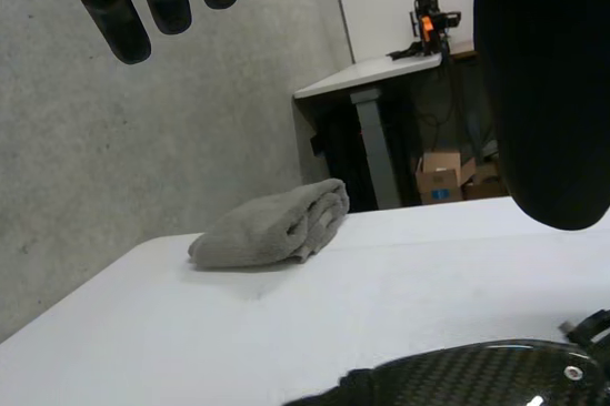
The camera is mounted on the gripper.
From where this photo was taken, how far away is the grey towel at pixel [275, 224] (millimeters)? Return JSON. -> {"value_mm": 596}
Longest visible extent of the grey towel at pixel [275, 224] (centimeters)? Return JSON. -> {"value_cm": 25.7}
